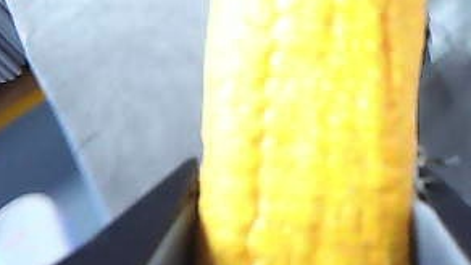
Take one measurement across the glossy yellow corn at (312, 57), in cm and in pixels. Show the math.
Physical span ~ 3.2 cm
Edges: (205, 50), (422, 65)
Span in the image = sqrt((422 - 205)**2 + (65 - 50)**2) = 218 px
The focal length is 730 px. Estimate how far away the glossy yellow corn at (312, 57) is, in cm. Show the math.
Depth = focal length * physical span / span in the image = 730 * 3.2 / 218 = 10.7 cm
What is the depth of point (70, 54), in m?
0.58
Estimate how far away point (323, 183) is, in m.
0.10
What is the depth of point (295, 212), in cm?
9.9
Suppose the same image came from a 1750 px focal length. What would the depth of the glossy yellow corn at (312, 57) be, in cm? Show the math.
Depth = focal length * physical span / span in the image = 1750 * 3.2 / 218 = 25.7 cm
